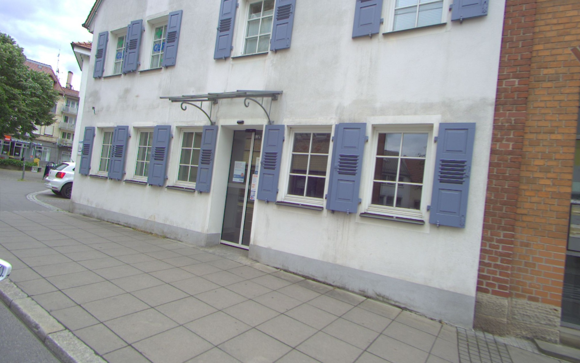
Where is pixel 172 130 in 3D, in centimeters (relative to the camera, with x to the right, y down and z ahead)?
(-273, -130, 686)

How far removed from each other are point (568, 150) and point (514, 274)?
1.61 metres

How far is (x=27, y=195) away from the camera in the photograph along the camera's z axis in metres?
11.6

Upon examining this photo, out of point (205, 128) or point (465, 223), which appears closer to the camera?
point (465, 223)

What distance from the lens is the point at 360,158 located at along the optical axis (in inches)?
178

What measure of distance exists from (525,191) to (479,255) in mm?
986

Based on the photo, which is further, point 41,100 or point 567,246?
point 41,100

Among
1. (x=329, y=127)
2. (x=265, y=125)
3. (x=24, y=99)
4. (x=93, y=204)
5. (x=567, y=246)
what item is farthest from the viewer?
(x=24, y=99)

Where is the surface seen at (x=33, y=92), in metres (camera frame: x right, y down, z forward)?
(-28.04, -10.21, 32.44)

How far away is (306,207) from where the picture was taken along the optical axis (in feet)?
16.9

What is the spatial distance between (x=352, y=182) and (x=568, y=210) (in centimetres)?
263

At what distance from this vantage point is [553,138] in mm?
3725

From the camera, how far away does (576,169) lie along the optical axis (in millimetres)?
3640

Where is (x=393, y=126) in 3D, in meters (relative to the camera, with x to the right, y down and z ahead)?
(1.56, -0.93, 4.58)

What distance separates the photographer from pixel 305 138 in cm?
708

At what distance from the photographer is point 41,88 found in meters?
35.1

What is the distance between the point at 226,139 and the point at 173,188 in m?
1.60

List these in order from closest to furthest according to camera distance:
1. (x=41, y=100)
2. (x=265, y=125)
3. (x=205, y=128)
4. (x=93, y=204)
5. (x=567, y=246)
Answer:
(x=567, y=246) → (x=265, y=125) → (x=205, y=128) → (x=93, y=204) → (x=41, y=100)

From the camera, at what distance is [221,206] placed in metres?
6.34

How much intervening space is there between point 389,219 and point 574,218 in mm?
2227

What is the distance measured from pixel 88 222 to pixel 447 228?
803 cm

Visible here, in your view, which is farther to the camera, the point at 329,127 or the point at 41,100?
the point at 41,100

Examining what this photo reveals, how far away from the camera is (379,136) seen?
473 centimetres
